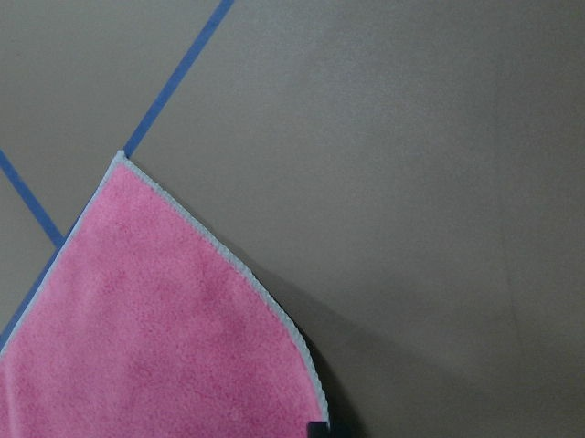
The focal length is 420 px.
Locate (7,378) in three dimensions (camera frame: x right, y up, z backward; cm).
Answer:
(-20.4, -11.5, -30.0)

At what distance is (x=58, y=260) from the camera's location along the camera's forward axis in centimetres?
29.6

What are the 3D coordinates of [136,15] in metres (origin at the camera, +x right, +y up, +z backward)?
(-0.114, 0.148, -0.309)

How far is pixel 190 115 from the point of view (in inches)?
10.52

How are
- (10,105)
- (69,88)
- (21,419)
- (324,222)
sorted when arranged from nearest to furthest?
1. (324,222)
2. (21,419)
3. (69,88)
4. (10,105)

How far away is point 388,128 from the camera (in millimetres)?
208

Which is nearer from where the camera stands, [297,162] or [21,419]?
[297,162]

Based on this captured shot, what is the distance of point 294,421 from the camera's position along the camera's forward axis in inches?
7.80

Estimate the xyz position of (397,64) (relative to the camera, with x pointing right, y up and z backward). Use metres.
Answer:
(0.052, 0.077, -0.211)

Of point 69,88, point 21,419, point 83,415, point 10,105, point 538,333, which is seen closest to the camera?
point 538,333

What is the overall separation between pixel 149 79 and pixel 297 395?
0.225 m

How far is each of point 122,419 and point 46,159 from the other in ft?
0.672

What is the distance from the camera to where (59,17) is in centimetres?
35.4

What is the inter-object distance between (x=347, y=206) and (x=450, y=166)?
0.051 meters

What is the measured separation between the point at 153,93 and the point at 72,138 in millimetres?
81

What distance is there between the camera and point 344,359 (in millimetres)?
197

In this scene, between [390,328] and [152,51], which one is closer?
[390,328]

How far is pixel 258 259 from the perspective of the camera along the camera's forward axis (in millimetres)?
226

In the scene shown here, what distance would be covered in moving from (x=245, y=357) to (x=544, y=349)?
134mm

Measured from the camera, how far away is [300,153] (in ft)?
0.744

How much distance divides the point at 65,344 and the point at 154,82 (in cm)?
18.5

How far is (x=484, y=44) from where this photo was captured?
0.194m

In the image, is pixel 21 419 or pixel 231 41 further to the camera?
pixel 21 419
